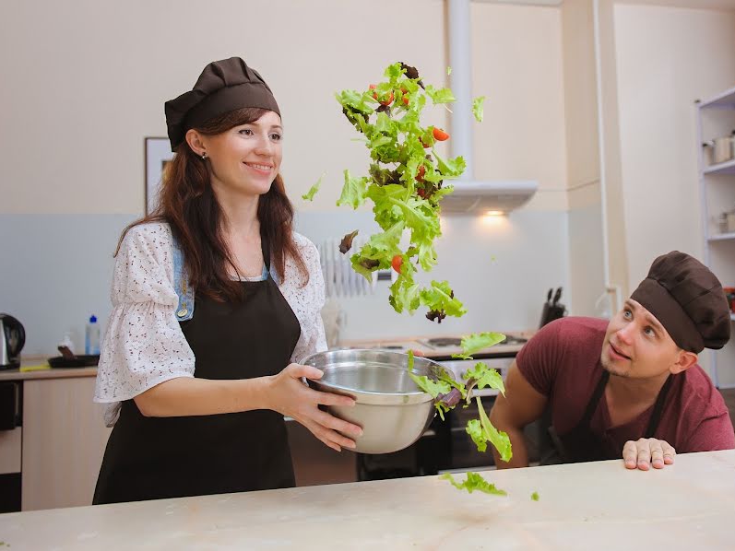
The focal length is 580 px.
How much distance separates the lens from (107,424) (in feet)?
4.07

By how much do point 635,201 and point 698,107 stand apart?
58 cm

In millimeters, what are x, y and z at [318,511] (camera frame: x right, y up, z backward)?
(-70, -341, -838)

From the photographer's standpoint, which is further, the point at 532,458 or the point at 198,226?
the point at 532,458

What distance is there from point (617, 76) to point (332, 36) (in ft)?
5.07

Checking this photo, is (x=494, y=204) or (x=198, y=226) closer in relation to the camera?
(x=198, y=226)

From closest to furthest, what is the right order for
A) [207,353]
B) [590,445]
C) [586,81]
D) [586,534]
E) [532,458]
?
[586,534] < [207,353] < [590,445] < [532,458] < [586,81]

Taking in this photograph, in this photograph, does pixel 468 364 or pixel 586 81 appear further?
pixel 586 81

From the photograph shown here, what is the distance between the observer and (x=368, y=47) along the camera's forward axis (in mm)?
3290

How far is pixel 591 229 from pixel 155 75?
2.50 meters

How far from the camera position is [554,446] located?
1.60 meters

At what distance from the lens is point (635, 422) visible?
139cm

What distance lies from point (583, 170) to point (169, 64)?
236cm

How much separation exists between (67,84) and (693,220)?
3.31 metres

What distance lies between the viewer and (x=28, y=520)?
0.84 m

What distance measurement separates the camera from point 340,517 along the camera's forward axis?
817 mm

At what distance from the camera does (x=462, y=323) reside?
133 inches

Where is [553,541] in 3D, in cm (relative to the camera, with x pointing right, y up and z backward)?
(24, -34, -74)

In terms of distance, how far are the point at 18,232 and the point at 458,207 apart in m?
2.28

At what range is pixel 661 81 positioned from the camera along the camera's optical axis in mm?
3001

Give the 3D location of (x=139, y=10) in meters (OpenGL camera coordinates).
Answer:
(-1.20, 1.40, -3.09)

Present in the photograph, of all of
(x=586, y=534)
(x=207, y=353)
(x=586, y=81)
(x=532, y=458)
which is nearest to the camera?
(x=586, y=534)

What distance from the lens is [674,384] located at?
1.40 meters
